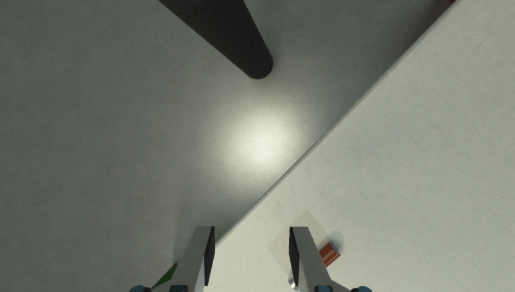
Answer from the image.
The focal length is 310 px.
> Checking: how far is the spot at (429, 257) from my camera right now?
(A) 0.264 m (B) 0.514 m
(A)
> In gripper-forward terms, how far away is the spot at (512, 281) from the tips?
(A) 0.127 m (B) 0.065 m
(B)
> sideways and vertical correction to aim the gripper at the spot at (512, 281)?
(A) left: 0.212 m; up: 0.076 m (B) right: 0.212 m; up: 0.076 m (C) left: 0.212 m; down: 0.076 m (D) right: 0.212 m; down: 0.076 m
(D)
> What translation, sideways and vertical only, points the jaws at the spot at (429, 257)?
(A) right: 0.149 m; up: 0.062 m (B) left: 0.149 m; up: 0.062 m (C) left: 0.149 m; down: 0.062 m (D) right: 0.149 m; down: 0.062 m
(D)
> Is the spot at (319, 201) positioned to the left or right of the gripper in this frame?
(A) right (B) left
(A)
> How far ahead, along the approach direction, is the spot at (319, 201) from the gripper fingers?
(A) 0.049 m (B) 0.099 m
(B)
